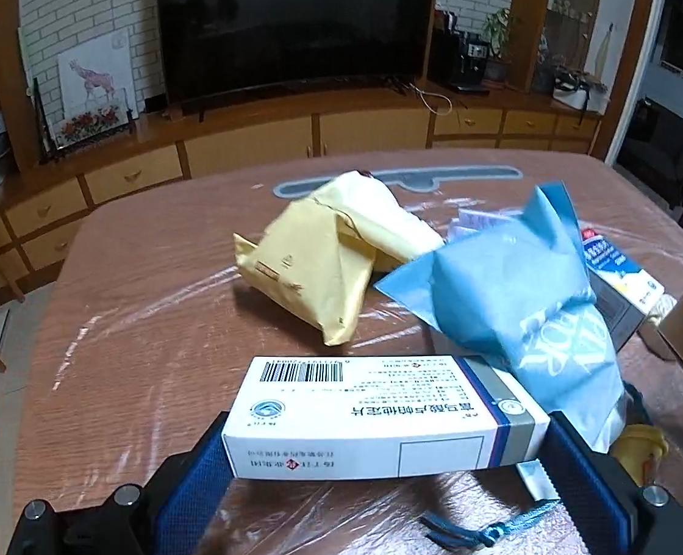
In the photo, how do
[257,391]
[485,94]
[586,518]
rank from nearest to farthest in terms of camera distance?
[586,518]
[257,391]
[485,94]

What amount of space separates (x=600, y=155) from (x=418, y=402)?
2865 mm

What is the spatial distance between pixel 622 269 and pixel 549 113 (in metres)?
2.203

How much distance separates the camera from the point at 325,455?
8.9 cm

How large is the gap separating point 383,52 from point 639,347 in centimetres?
177.8

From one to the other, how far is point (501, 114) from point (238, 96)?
135.5 centimetres

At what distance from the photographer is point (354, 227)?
198 mm

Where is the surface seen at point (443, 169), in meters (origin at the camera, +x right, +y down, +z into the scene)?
(0.107, -0.119, 0.383)

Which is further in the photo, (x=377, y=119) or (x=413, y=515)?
(x=377, y=119)

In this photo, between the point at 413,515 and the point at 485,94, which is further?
the point at 485,94

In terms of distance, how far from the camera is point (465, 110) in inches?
67.36

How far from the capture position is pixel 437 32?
5.511 feet

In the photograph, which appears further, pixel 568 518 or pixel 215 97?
pixel 215 97

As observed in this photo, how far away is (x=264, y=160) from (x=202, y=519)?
162.3 cm

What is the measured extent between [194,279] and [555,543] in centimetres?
27.6

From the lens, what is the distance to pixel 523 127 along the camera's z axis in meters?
1.883

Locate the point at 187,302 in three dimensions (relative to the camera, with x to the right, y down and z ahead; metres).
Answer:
(-0.106, 0.015, 0.241)

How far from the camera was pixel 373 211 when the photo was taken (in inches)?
9.58

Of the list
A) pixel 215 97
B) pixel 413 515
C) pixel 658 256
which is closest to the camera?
pixel 413 515

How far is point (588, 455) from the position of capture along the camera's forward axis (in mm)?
70

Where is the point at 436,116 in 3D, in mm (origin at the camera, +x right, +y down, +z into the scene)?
(444, -803, 1688)

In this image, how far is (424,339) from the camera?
21.6 cm

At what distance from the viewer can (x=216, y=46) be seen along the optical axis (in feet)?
4.283
